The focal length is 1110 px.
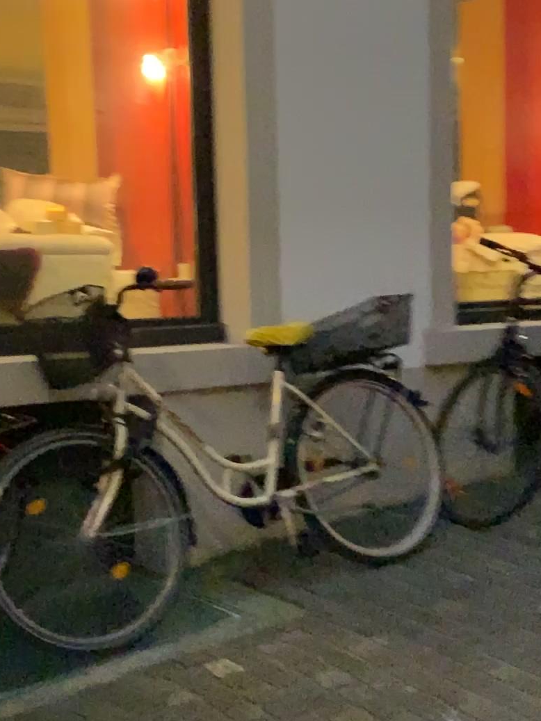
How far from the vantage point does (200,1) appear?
4.25 meters

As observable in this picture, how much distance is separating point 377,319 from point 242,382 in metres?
0.54

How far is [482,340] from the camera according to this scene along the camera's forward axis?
4798mm

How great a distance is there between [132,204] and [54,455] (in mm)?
1712

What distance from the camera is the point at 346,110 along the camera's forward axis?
14.8 feet

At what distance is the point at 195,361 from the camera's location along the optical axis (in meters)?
4.02

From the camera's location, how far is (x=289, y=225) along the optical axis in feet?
14.2

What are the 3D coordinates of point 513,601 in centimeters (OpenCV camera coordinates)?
(77, 76, 354)

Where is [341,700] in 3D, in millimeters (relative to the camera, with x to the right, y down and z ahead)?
(187, 889, 2872)

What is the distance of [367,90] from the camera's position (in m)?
4.59

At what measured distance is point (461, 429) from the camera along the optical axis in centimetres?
463

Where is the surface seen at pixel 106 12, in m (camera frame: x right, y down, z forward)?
(-0.71, -1.51, 4.85)

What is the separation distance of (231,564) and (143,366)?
2.60 ft

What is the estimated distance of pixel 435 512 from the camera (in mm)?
4317

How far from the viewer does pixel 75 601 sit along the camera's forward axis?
3.29 m
